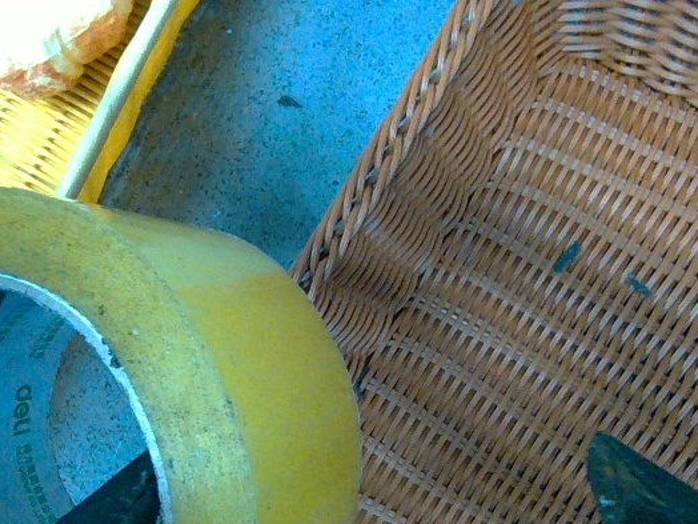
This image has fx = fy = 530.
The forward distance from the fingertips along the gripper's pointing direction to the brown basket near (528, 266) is 14.1 cm.
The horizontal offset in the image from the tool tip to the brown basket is 7.8 cm to the right.
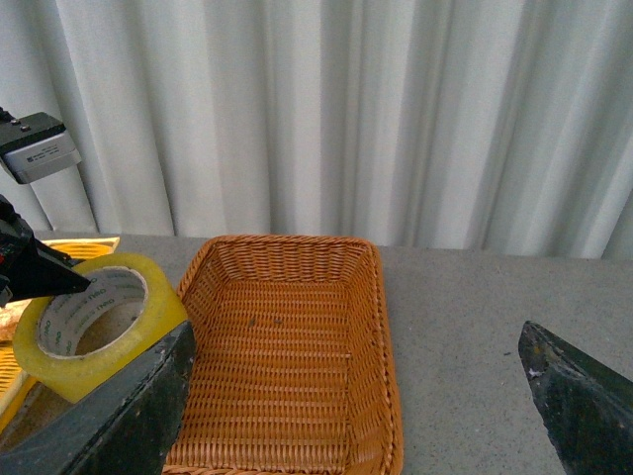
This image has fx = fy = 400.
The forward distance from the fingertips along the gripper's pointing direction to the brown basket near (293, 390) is 19.8 cm.
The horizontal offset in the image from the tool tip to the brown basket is 3.3 cm to the left.
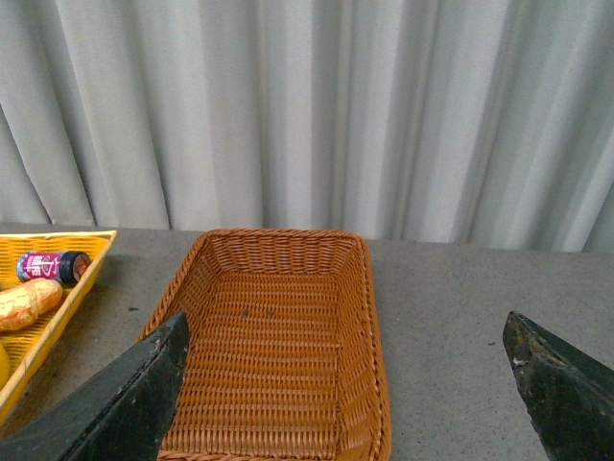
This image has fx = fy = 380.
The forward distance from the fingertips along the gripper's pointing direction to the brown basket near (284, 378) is 19.9 cm.
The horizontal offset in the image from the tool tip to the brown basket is 3.3 cm to the left.
